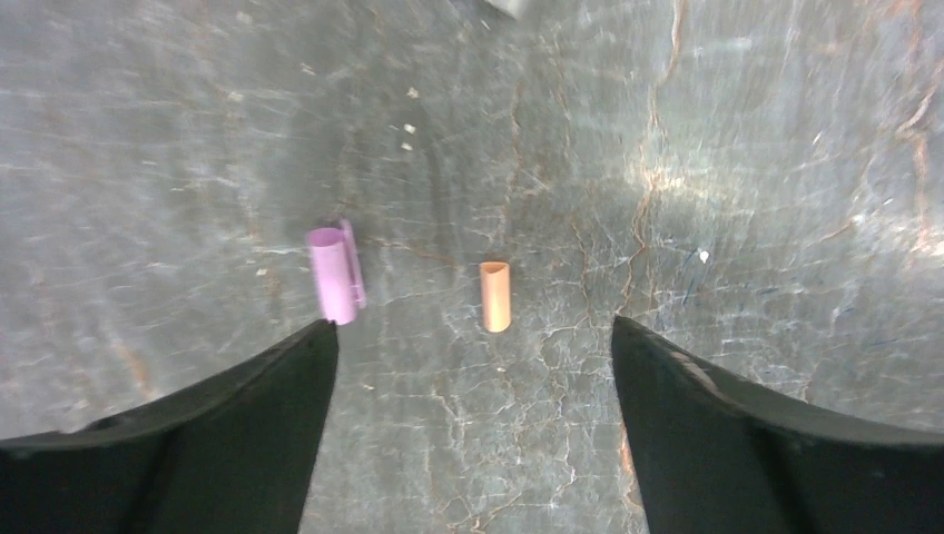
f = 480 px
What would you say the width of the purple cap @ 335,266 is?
1.9 cm.
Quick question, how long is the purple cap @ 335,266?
4.2 cm.
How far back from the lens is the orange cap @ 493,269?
21.4 cm.
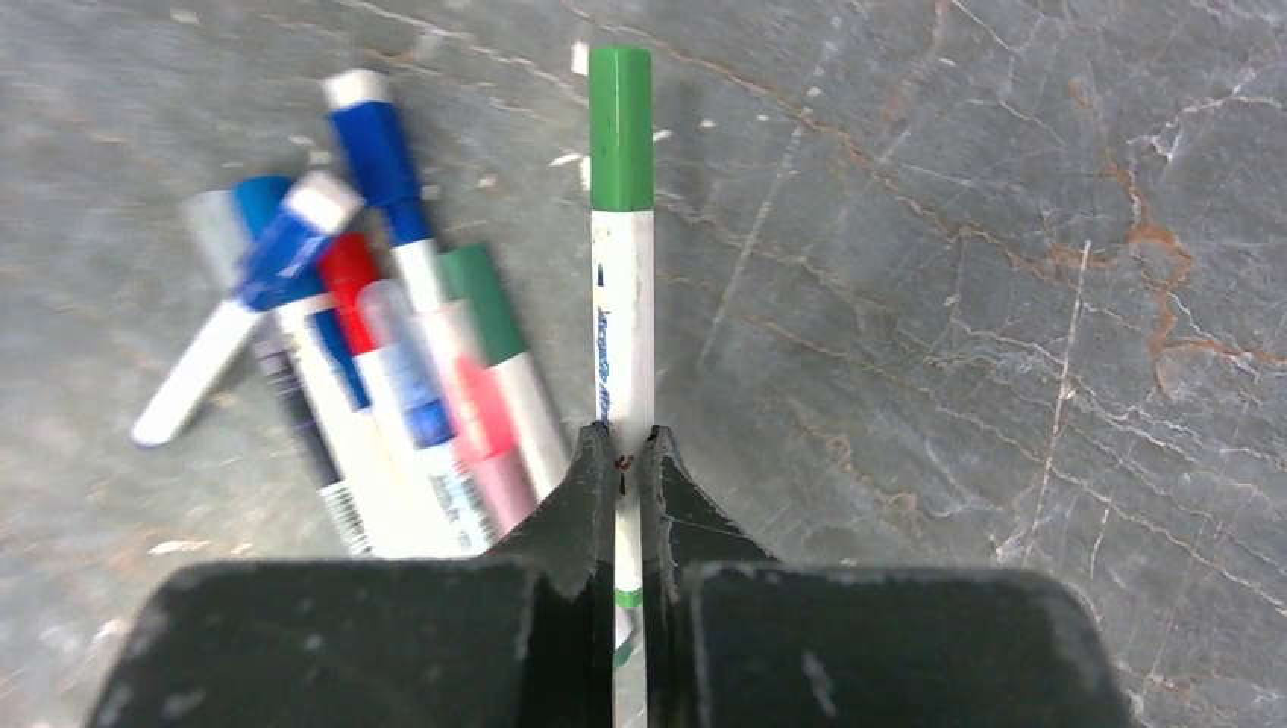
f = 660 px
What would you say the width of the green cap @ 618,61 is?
1.2 cm.
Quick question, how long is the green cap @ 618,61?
2.9 cm.
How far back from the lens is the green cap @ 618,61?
11.9 cm.
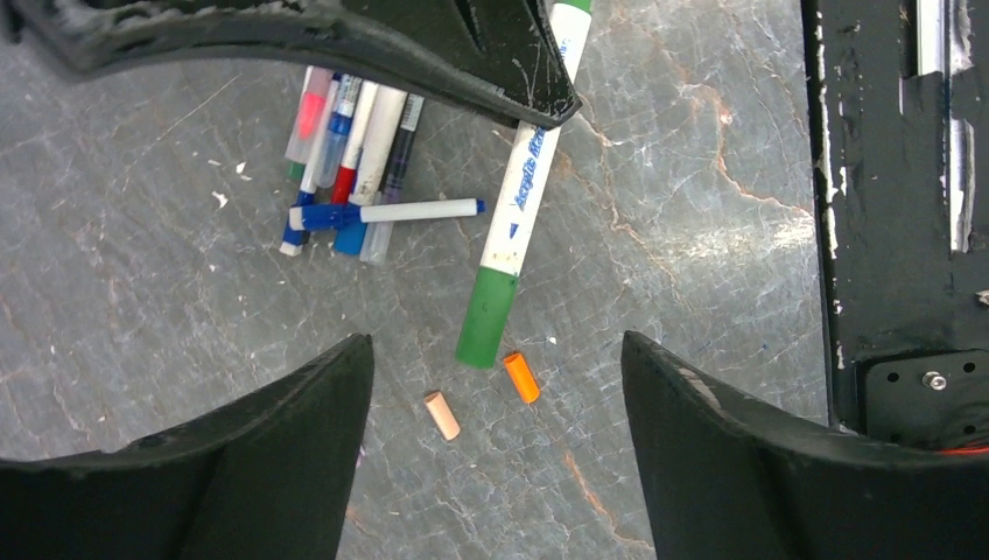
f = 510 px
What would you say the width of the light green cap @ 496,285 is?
1.2 cm.
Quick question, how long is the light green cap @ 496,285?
2.9 cm.
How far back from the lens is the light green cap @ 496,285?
15.1 cm.
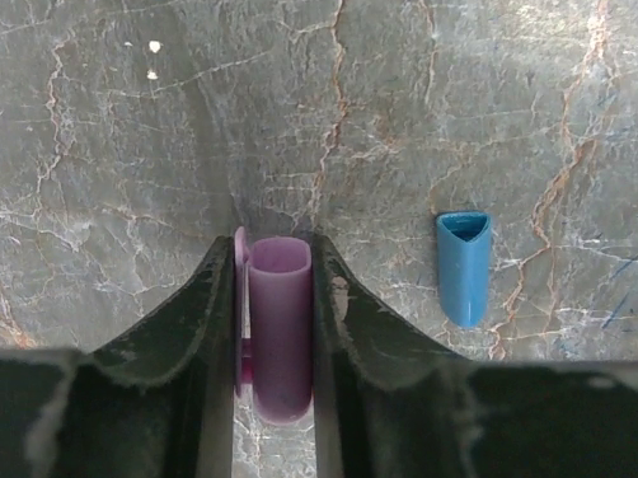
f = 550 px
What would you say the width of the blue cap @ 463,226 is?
1.2 cm.
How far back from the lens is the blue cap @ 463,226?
13.7 cm.
